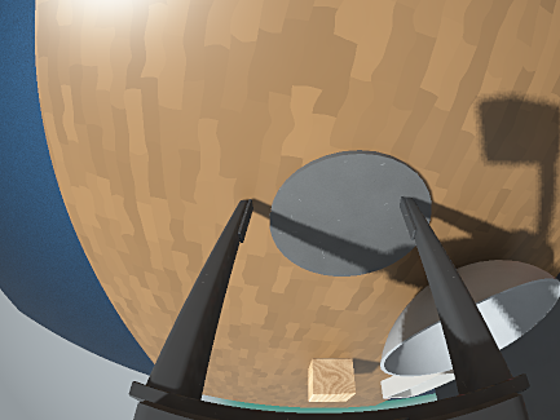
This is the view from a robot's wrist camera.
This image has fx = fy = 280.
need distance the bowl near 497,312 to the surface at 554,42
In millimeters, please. Estimated: 249mm.
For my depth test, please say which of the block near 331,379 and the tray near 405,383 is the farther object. The tray is deeper.
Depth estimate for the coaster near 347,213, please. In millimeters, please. I'd estimate 153mm.
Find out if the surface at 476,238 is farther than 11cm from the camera Yes
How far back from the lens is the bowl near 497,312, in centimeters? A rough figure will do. Its depth is about 21cm.
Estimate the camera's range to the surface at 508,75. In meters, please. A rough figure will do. Somewhere near 0.09m.
